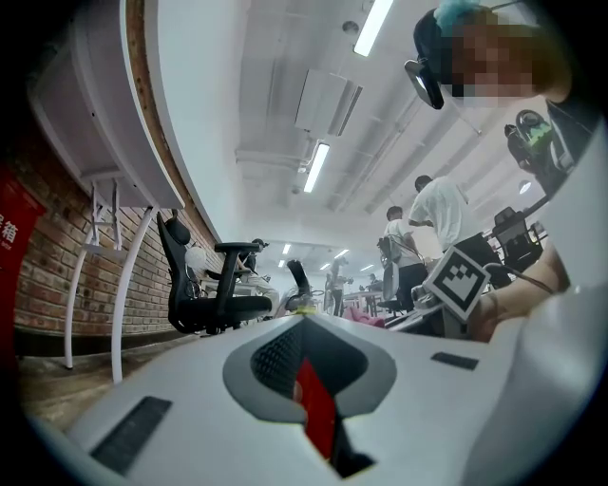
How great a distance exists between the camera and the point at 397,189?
3.34 m

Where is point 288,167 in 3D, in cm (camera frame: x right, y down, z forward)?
(-27.3, -142.7, 249.9)

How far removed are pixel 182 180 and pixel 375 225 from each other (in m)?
4.98

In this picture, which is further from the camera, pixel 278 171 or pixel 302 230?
pixel 302 230

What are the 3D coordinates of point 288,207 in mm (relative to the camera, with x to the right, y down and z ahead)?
(-413, -1023, 3981)

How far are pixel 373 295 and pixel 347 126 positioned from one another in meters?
3.71

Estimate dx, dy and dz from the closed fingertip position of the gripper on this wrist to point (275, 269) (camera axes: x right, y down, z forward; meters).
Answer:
(-1.005, 0.868, 4.921)

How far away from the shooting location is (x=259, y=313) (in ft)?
2.34

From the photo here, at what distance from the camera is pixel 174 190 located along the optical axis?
0.36 meters

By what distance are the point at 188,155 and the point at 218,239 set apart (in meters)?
1.36

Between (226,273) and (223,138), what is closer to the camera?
(226,273)

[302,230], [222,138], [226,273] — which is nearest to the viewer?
[226,273]

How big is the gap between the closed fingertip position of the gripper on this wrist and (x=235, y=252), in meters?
0.67

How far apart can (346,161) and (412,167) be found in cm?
169.9

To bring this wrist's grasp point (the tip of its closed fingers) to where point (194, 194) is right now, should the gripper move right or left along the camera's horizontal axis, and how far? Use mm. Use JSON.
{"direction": "left", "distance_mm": 1109}

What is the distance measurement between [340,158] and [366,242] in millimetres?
3042

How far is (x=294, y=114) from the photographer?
188.5 cm

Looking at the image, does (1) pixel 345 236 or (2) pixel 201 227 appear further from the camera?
(1) pixel 345 236

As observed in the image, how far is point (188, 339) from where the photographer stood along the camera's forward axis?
112.2cm

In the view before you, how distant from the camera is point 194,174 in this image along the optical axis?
1.09 metres

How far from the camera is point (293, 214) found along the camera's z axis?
4120 millimetres

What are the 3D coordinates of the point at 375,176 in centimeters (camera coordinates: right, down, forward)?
(176.4, -163.8, 307.9)

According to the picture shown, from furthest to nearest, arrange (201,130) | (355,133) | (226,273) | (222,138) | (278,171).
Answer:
(278,171) → (355,133) → (222,138) → (201,130) → (226,273)

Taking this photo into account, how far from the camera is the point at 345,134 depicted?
223.3 centimetres

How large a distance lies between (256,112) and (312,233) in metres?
3.26

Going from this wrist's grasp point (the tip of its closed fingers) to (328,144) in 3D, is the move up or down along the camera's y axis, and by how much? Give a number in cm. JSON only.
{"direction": "up", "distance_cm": 173.7}

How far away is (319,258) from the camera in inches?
207.19
